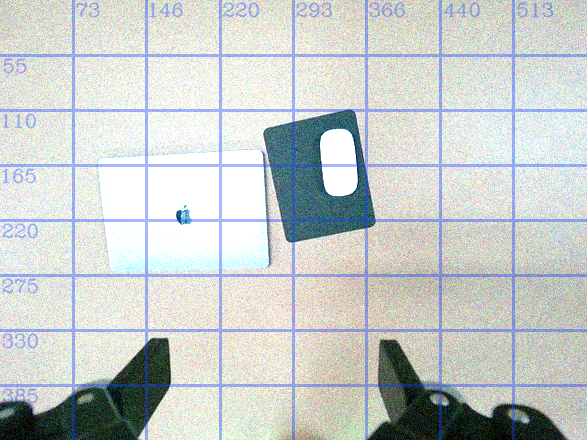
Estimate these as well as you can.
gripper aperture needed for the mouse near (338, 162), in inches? about 2.3in
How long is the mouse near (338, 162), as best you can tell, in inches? about 4.4in
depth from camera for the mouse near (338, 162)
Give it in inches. about 23.6in
